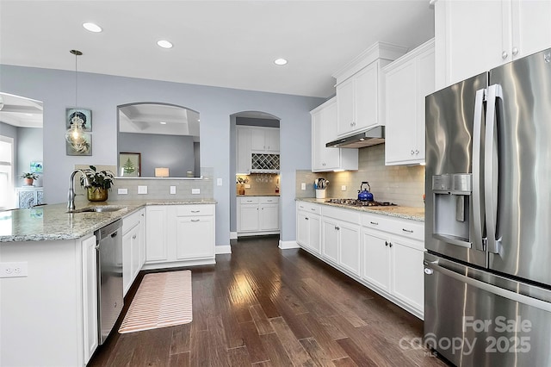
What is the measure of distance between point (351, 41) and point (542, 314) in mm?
2764

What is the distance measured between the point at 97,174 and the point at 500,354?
429 centimetres

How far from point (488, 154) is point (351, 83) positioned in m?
2.34

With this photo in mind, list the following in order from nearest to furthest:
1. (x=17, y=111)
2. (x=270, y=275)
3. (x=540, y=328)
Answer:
(x=540, y=328) → (x=270, y=275) → (x=17, y=111)

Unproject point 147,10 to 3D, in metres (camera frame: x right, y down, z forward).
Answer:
(-1.15, -1.55, 2.40)

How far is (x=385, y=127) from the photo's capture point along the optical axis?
9.68 ft

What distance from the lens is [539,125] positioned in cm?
123

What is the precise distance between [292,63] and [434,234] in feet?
8.71

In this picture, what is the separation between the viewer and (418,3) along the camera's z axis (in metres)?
2.27

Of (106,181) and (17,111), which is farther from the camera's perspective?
(17,111)

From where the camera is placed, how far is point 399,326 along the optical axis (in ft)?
7.02

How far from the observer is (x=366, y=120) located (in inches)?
125

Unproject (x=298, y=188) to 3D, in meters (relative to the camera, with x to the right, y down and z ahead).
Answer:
(0.41, 0.08, 4.76)

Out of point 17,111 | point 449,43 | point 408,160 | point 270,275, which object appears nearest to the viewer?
point 449,43

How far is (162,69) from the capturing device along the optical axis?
3631 mm

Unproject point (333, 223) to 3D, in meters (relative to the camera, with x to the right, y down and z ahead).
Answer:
(0.75, 0.52, 3.47)

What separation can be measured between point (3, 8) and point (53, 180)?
6.92ft

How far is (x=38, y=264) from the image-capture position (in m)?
1.42

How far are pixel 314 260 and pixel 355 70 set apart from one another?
2.66 m

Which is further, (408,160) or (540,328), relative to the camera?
(408,160)

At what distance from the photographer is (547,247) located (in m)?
1.21

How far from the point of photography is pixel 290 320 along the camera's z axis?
7.35 ft
